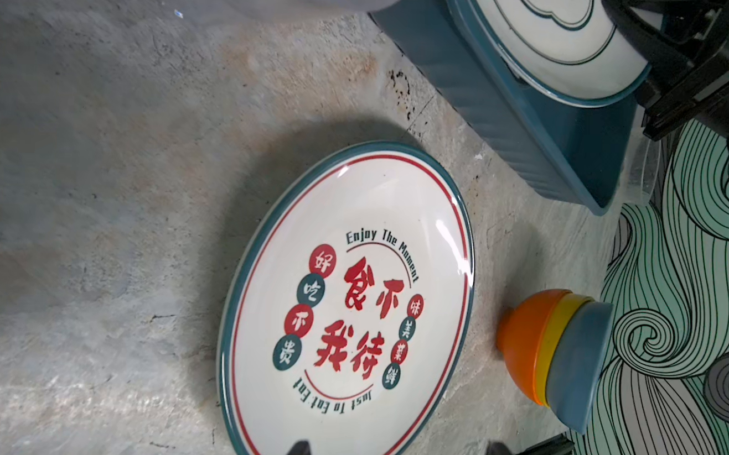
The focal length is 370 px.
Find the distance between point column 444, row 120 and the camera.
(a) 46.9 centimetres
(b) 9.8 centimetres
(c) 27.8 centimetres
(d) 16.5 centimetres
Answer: c
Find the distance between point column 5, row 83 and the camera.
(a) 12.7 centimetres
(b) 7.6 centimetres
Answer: a
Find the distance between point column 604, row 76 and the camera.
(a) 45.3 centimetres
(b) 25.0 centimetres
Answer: b
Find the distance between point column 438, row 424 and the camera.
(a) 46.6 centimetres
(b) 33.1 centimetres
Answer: b
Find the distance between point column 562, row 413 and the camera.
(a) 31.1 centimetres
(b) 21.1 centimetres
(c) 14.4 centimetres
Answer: a
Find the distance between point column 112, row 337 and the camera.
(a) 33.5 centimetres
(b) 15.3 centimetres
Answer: b
